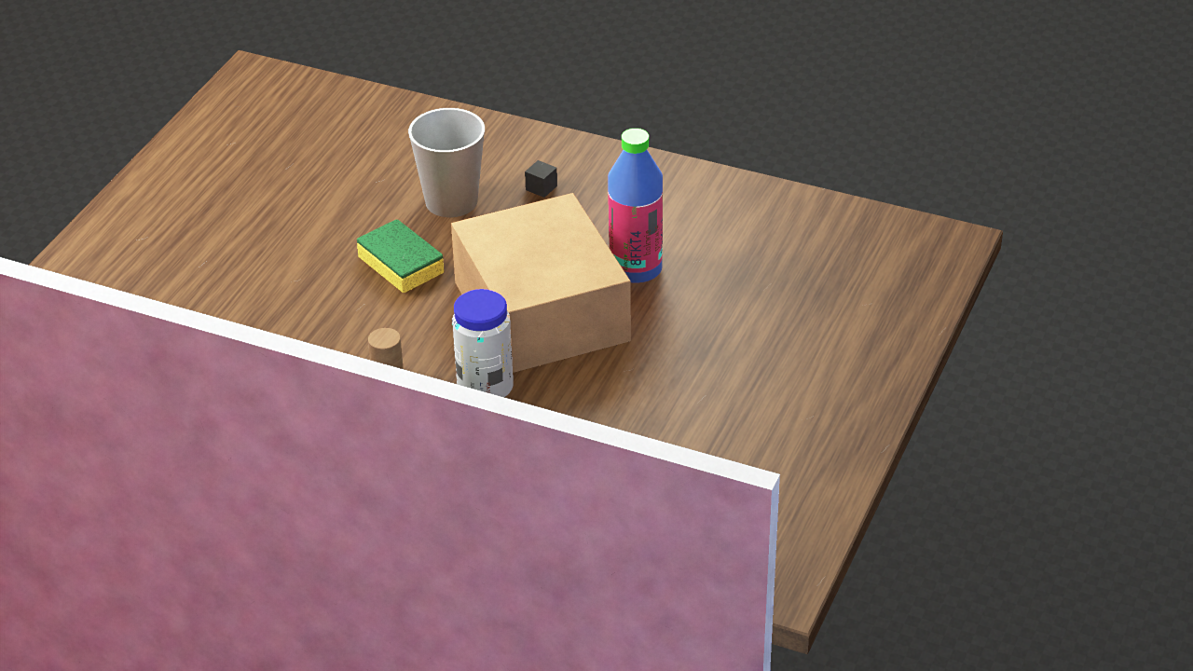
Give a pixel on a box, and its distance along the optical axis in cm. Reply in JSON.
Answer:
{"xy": [546, 279], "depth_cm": 256.0}

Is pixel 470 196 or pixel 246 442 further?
pixel 470 196

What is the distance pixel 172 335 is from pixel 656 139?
6.845ft

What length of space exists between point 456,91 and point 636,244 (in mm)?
1639

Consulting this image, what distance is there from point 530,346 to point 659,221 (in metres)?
0.224

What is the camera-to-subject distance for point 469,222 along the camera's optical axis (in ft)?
8.663

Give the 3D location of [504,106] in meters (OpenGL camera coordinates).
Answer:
(-0.166, 0.413, -4.192)

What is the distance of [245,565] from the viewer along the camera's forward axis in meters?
2.281

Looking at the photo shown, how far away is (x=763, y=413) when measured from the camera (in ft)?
8.261

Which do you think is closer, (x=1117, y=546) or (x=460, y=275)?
(x=460, y=275)

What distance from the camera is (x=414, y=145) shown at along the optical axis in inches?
107.68

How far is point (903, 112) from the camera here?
4.160 m

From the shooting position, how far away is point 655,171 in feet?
8.587

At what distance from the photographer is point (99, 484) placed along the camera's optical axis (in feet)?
7.536

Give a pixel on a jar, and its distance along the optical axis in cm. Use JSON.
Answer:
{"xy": [483, 342], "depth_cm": 247.3}

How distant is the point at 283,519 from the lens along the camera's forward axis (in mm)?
2212

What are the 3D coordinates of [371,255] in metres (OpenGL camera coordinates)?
(-0.262, 0.093, -2.706)

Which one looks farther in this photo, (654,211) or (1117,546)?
(1117,546)

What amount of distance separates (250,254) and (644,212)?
48.0 centimetres
